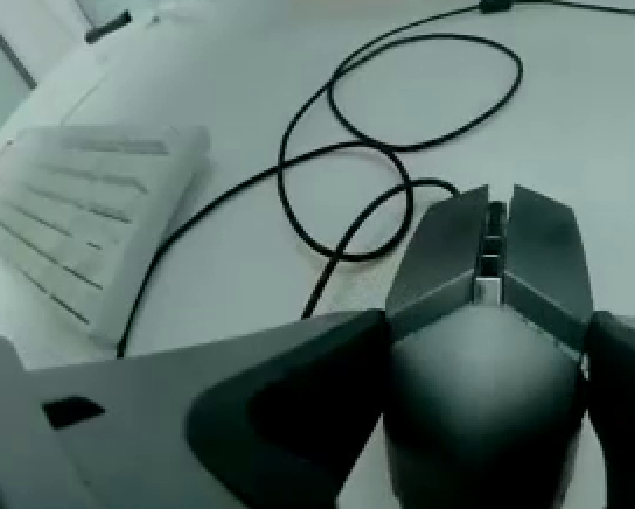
Is the surface at (370, 290) further away from the camera than the surface at (304, 136)? (yes/no)

No.

How distant is the surface at (204, 110) from the surface at (304, 136)? Report lengths in cm.

12.5 cm.

Depth estimate for the surface at (173, 19), please. Report lengths in cm.

50.2 cm.

camera to the surface at (166, 185) distance pls
Report lengths in cm.

23.4 cm.

